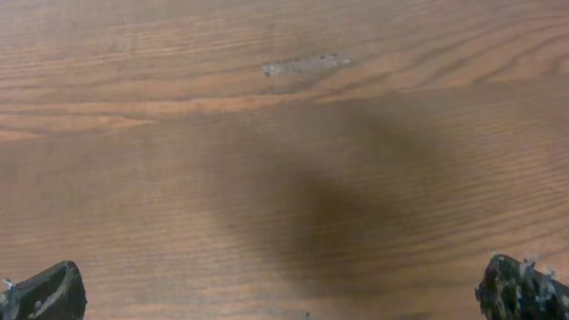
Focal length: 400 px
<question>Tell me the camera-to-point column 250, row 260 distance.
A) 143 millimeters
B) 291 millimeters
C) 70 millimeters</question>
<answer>B)</answer>
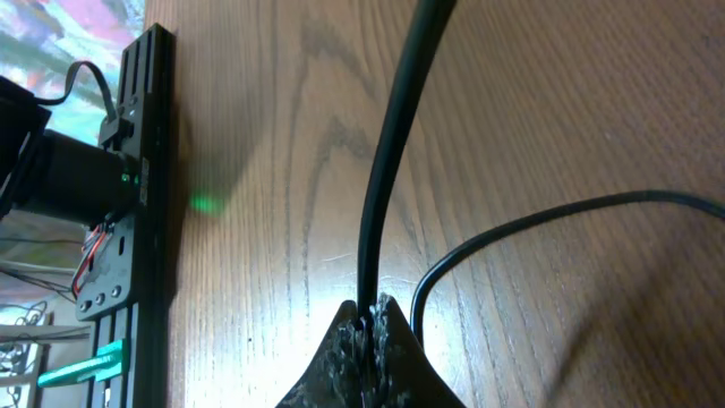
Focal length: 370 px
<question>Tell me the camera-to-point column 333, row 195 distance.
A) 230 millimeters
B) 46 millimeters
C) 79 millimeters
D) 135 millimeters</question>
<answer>A)</answer>
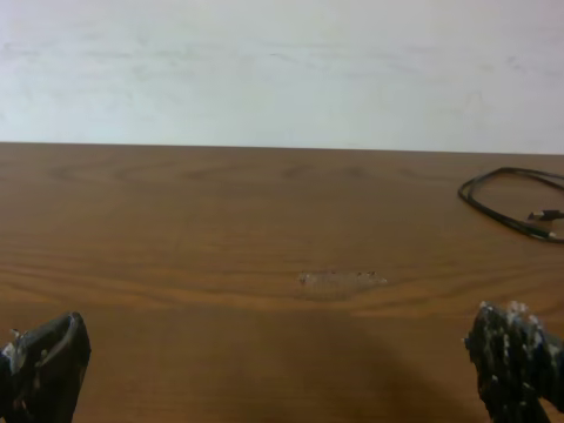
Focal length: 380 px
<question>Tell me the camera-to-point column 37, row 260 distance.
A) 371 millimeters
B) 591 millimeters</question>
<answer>A)</answer>
